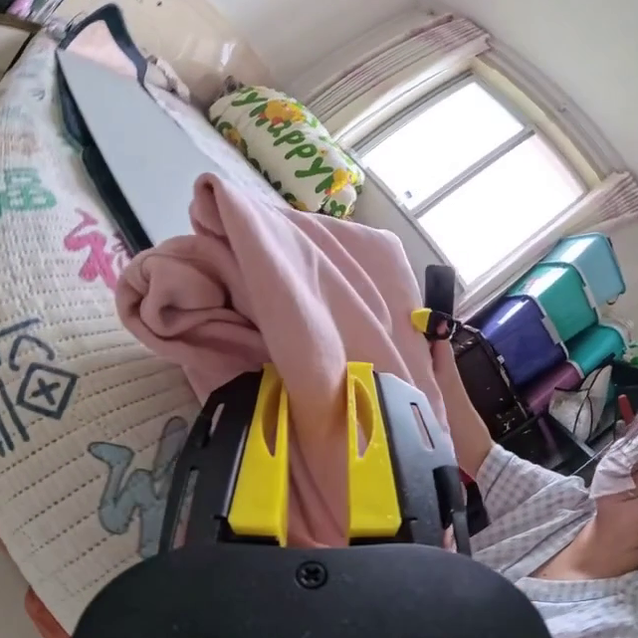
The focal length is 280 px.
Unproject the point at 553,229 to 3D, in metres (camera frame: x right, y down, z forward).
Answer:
(1.670, -0.704, 1.542)

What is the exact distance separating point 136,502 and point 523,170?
3.019m

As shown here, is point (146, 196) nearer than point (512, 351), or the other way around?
point (146, 196)

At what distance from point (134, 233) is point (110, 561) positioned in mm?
277

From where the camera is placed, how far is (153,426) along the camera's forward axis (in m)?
0.146

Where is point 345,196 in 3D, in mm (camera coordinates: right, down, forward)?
(175, -814, 1770)

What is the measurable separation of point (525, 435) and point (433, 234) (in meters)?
1.704

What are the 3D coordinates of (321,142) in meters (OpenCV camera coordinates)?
(0.018, -1.150, 1.641)

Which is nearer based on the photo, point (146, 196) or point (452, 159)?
point (146, 196)

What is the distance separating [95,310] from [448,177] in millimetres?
2690

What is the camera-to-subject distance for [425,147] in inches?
86.27

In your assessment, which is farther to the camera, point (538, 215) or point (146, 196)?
point (538, 215)

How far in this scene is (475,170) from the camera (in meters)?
2.071

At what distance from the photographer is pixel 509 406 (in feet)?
4.430

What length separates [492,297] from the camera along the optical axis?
1730 mm

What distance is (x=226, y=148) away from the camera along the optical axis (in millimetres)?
1285

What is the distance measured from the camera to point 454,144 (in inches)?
83.15

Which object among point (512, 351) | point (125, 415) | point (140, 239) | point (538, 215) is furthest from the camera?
point (538, 215)

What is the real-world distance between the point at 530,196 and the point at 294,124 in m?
2.028

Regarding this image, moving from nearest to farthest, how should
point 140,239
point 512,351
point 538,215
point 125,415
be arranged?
point 125,415 < point 140,239 < point 512,351 < point 538,215

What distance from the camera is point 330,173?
63.84 inches

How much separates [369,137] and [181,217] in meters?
2.569

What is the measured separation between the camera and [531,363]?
1335mm
